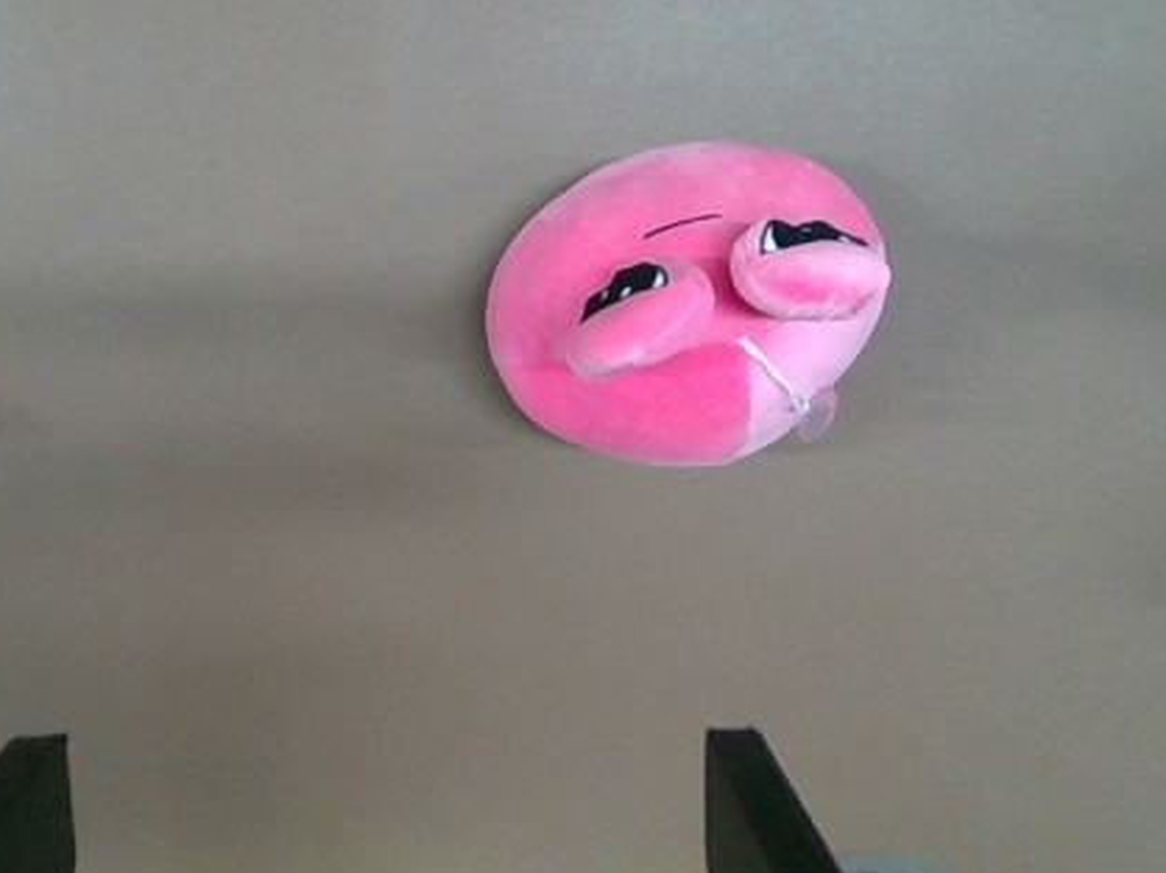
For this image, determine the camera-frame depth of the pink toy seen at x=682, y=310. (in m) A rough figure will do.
About 0.41 m.
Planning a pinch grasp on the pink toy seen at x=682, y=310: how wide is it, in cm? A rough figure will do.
About 17 cm.
